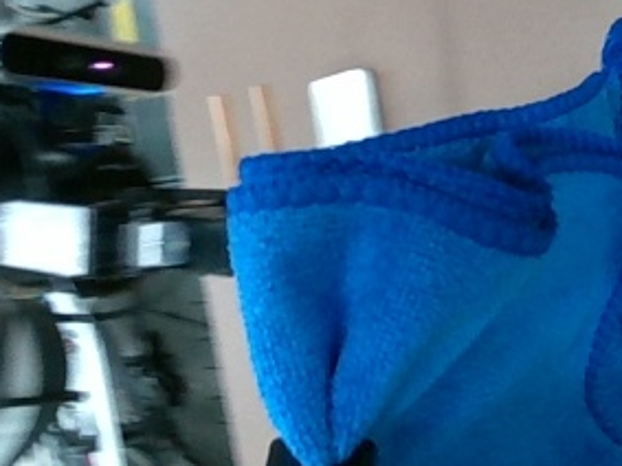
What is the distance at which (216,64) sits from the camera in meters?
1.182

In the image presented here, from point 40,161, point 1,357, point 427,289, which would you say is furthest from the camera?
point 1,357

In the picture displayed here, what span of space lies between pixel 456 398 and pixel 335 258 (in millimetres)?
38

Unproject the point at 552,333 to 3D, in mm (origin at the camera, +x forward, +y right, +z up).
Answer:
(171, 49, -20)

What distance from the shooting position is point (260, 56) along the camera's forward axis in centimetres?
105.1

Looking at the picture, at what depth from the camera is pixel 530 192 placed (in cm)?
15.4

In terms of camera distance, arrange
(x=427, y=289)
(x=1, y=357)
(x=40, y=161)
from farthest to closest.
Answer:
1. (x=1, y=357)
2. (x=40, y=161)
3. (x=427, y=289)

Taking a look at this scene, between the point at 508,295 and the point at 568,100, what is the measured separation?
0.056 metres

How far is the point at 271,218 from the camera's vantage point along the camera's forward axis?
14.9 centimetres

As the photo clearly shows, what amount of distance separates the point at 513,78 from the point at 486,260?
1.746 feet

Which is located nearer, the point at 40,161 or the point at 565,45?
the point at 40,161

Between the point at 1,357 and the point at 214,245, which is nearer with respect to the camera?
the point at 214,245

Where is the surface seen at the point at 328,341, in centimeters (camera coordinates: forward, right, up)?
(15.1, 0.3, -1.9)

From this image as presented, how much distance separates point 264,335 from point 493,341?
46 mm

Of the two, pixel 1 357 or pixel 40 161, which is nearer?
pixel 40 161

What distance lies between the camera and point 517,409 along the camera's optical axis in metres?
0.168

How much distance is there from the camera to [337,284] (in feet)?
0.495

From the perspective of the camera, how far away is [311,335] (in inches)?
5.90

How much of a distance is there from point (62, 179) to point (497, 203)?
0.830 ft

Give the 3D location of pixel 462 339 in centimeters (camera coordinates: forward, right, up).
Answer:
(15.2, 2.7, -1.9)

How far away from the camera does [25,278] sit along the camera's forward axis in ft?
1.147

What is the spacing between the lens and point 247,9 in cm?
105.9

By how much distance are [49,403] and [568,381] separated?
31.8 cm
